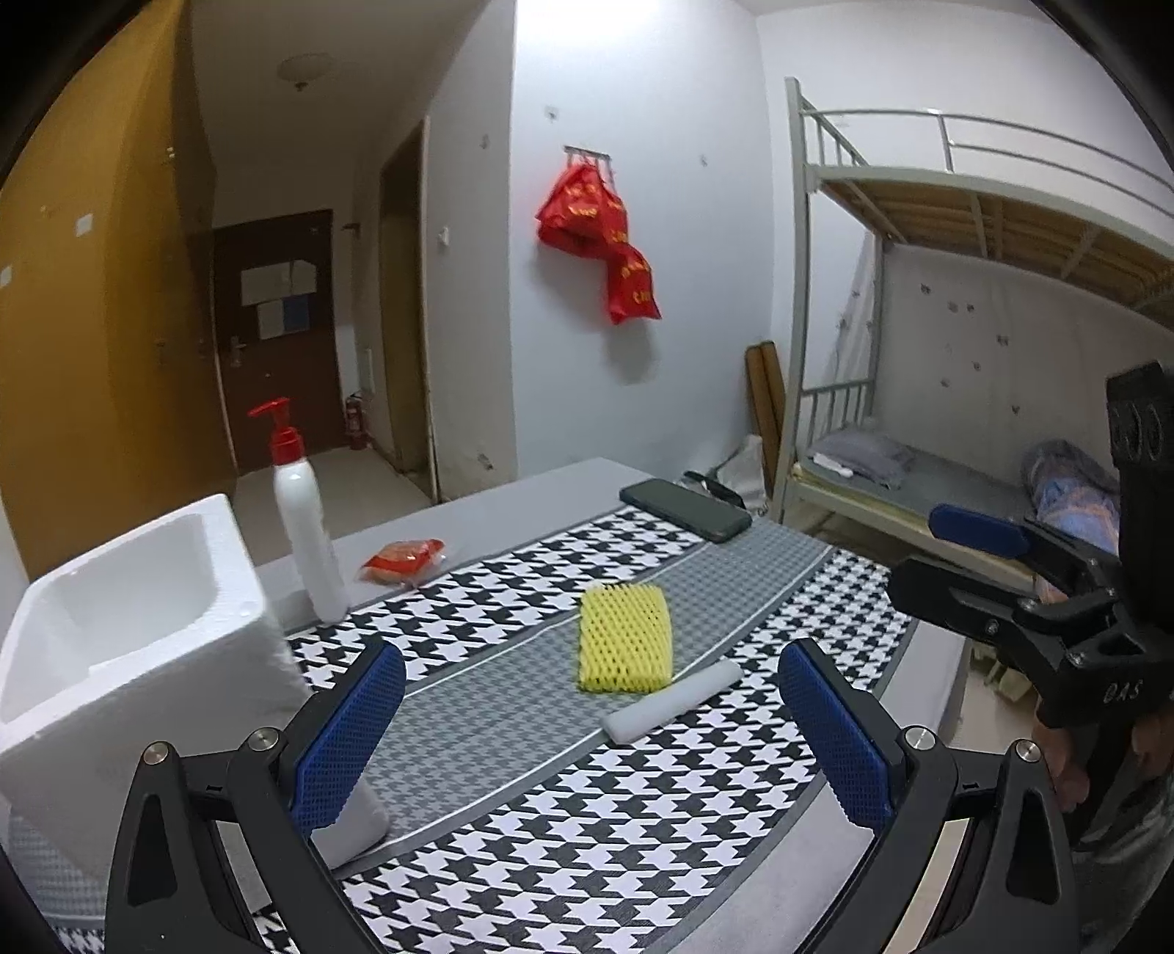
Q: Does the yellow sponge stretch wider than 9 cm? (yes/no)
A: no
Q: what depth is the yellow sponge at
Round it. Use a full sentence.
A: The depth of the yellow sponge is 34 cm.
